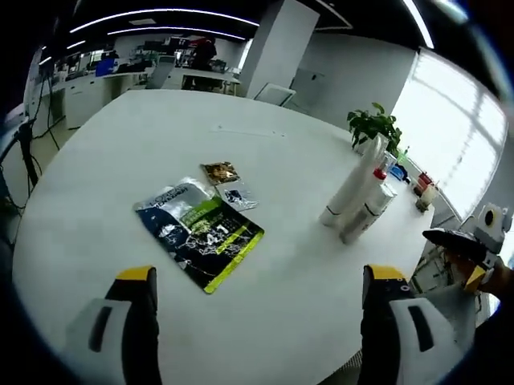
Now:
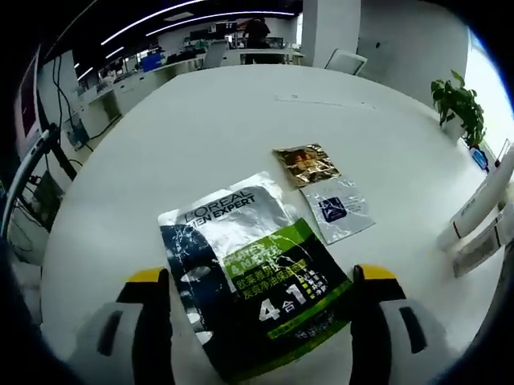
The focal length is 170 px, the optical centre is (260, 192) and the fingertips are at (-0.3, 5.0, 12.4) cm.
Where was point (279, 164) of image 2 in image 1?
[203, 172]
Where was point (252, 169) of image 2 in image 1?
[186, 174]
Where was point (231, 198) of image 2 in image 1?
[175, 190]
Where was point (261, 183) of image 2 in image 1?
[192, 182]
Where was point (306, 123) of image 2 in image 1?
[224, 147]
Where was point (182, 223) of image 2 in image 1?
[150, 206]
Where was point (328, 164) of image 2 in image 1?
[234, 173]
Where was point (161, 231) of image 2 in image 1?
[137, 213]
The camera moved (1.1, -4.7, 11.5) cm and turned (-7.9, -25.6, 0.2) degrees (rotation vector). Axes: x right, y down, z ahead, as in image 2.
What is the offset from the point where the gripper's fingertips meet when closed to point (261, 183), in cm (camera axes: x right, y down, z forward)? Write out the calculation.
Same point in image 1: (192, 182)
Lens distortion: small
With the camera's turn undone = (192, 182) rotated by (7.9, 25.6, -0.2) degrees = (271, 159)
Parallax in y = 159 - 183 = -24 px
Pixels from centre = 159 - 192 = -33 px
Depth = (focal length * move down - pixels from centre * move ahead) / parallax = (170 * (-4.7) - (-33) * 11.5) / (-24) = (-799 - (-379.5)) / (-24) = -419.5 / (-24) = 17.5 cm
Right of the camera = (x - centre x) * depth / focal length = (261 - 260) * 17.5 / 170 = 0.1 cm
Down from the camera = (y - centre y) * depth / focal length = (183 - 192) * 17.5 / 170 = -0.9 cm
Offset = (right, down, depth) - fingertips = (0.1, -0.9, 17.5) - (-0.3, 5.0, 12.4) = (0.4, -5.9, 5.1) cm
If I closed now, would that point be between the fingertips? no
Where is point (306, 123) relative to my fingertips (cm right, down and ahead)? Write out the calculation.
Same point in image 1: (224, 147)
Lens distortion: small
With the camera's turn undone = (224, 147) rotated by (7.9, 25.6, -0.2) degrees = (301, 120)
Parallax in x = 301 - 306 = -5 px, too small to triangulate
Depth: about 25.7 cm
Right of the camera: about 7.6 cm
Down from the camera: about -11.4 cm
Offset = (right, down, depth) - fingertips = (7.6, -11.4, 25.7) - (-0.3, 5.0, 12.4) = (7.9, -16.4, 13.3) cm
If I closed now, would that point be between the fingertips? no
